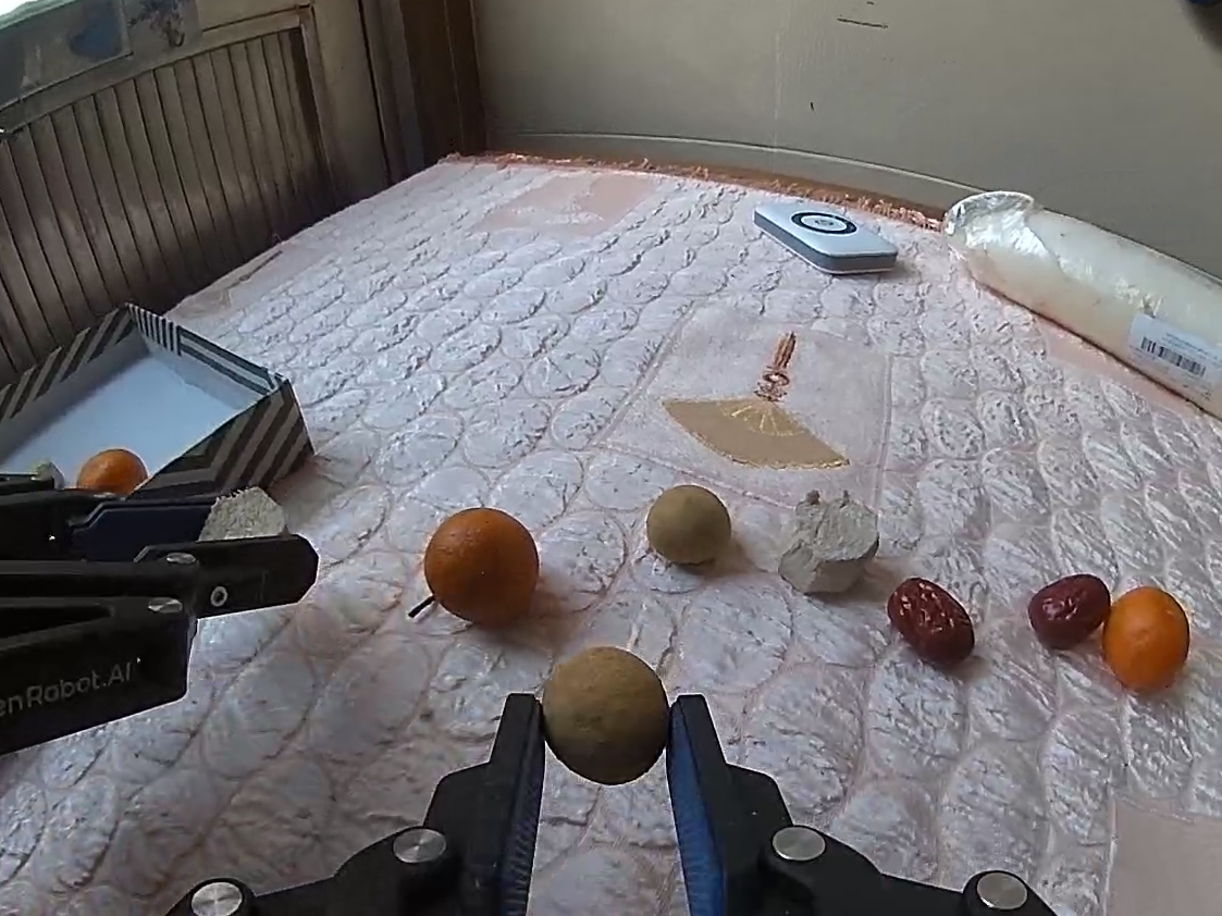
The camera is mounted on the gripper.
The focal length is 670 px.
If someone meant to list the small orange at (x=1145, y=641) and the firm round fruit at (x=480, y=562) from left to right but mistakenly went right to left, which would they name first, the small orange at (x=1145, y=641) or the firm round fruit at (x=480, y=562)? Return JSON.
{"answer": "the small orange"}
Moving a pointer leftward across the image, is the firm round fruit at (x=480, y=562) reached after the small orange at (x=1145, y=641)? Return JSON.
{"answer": "yes"}
